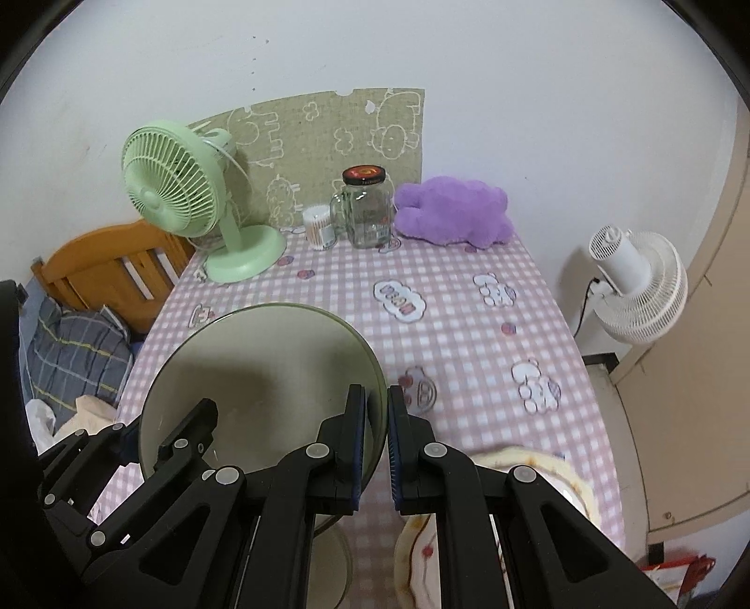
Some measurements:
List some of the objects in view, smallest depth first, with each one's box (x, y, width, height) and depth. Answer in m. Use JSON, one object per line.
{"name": "green fan", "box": [122, 120, 164, 163], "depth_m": 0.271}
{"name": "glass mason jar", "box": [330, 165, 63, 84], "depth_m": 0.456}
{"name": "purple plush toy", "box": [394, 177, 120, 72], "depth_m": 0.480}
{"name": "cotton swab container", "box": [302, 205, 34, 46], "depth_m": 0.495}

